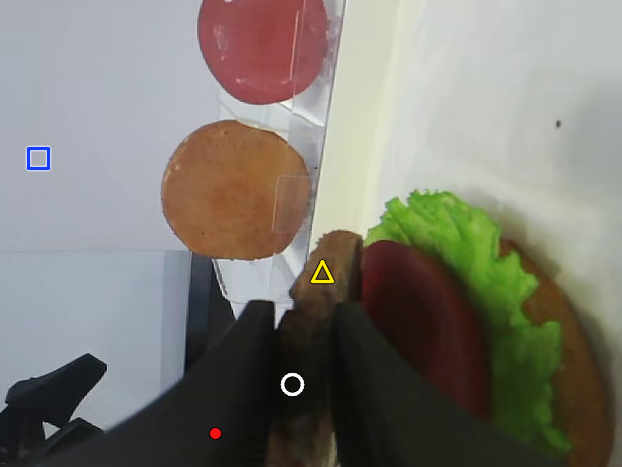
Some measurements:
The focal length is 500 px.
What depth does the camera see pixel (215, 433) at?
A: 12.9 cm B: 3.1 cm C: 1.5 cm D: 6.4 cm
D: 6.4 cm

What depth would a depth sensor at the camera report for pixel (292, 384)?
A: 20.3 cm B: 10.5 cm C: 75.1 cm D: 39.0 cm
B: 10.5 cm

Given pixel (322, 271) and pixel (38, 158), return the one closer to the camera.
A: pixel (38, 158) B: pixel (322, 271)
B: pixel (322, 271)

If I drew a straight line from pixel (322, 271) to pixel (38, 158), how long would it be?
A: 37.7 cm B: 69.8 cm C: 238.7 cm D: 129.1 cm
B: 69.8 cm

